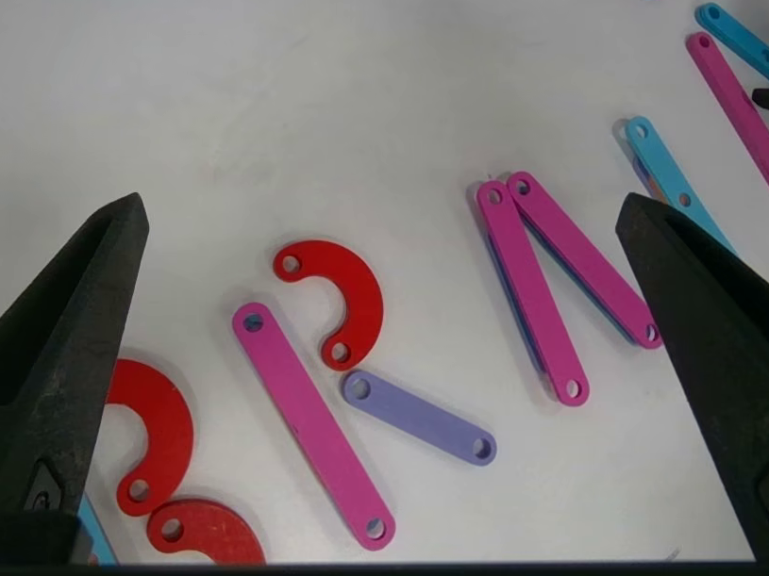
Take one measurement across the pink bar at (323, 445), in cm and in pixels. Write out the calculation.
Real size ≈ 13.0 cm
Edges: (241, 306), (384, 546)
Size in the image = √((384 - 241)² + (546 - 306)²) = 279 px
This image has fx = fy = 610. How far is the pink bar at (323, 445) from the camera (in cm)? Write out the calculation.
Distance = focal length · real size / size in the image = 610 · 13.0 / 279 = 28.4 cm
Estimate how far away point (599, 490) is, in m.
0.324
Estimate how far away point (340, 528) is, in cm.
28.8
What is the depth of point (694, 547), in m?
0.329
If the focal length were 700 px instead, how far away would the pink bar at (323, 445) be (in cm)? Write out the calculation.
Distance = focal length · real size / size in the image = 700 · 13.0 / 279 = 32.6 cm
